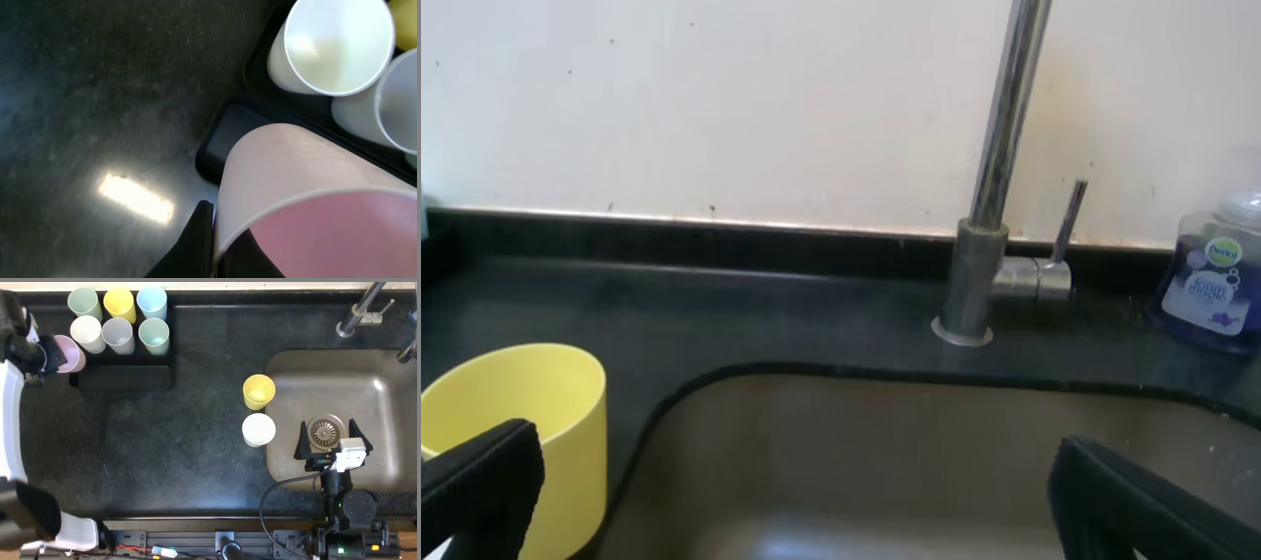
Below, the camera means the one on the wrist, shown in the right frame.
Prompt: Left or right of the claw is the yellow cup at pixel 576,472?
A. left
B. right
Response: A. left

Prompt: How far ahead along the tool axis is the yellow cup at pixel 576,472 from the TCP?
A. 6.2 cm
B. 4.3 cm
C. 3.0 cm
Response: A. 6.2 cm

